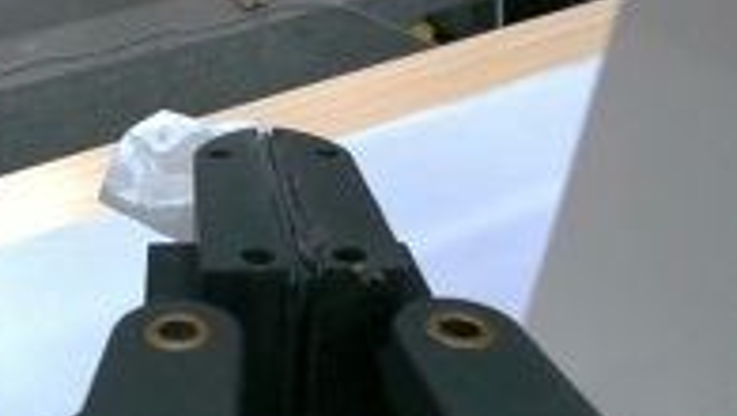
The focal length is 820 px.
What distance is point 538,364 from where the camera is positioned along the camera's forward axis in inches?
2.84

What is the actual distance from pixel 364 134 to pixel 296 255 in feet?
1.20

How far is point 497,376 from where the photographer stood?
7.0 centimetres

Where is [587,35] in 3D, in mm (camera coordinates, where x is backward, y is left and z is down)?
(-564, -138, -113)

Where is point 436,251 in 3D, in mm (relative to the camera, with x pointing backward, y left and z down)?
(-392, -29, 19)

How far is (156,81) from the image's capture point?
62.02 inches

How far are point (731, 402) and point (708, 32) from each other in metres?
0.08

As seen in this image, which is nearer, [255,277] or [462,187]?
[255,277]

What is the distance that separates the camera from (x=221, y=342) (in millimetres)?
70

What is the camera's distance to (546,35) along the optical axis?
1.849 ft

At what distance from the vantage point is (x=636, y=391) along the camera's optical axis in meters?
0.22

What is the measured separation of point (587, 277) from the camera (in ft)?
0.72

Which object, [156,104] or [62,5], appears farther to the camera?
[62,5]

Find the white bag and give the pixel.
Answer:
(153, 164)

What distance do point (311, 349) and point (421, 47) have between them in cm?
166.8

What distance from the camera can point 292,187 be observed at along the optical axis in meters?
0.11

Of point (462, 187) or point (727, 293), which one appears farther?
point (462, 187)

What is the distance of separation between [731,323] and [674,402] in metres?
0.03
